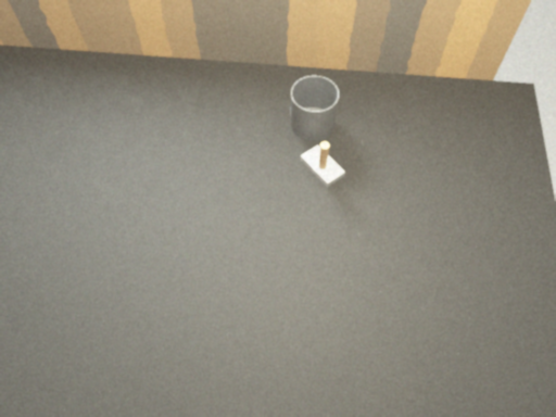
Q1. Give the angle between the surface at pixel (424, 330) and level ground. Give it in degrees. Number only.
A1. 0

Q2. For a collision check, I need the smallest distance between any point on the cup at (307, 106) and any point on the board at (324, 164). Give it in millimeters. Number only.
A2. 19

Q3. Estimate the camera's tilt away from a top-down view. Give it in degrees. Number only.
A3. 30

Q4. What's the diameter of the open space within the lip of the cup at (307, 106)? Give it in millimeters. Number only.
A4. 91

